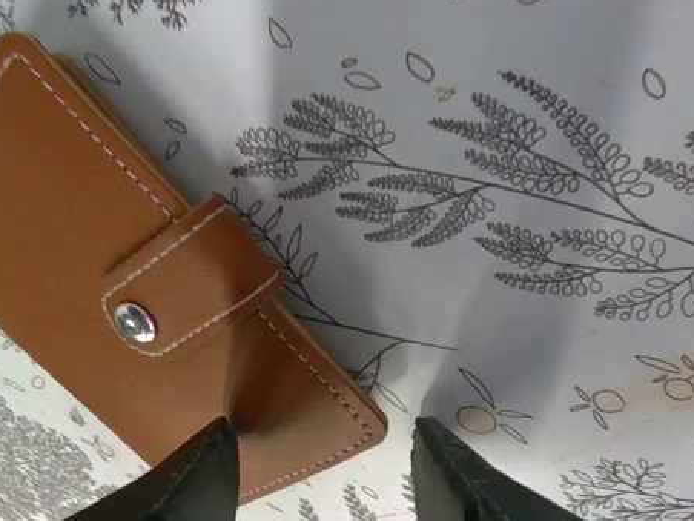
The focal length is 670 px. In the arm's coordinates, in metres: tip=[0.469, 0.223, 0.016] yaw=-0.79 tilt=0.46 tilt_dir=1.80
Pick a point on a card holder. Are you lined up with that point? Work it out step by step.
Card holder: pixel (125, 280)
Going straight down, the gripper lands at: (325, 427)
Error right in the picture ~ -0.041 m
Error up in the picture ~ 0.032 m
Picture right, in the arm's axes = (cos(yaw), sin(yaw)) = (cos(-0.79), sin(-0.79)) = (0.704, -0.710)
Picture up, in the arm's axes = (-sin(yaw), cos(yaw)) = (0.710, 0.704)
Move = error right * picture right + error up * picture up = -0.041 * (0.704, -0.710) + 0.032 * (0.710, 0.704) = (-0.006, 0.052) m
Goal = tip + move = (0.469, 0.223) + (-0.006, 0.052) = (0.463, 0.275) m
Length of the move = sqrt((-0.006)**2 + 0.052**2) = 0.052 m
Lined up (within 0.02 m)? 0.052 >= 0.02, so no
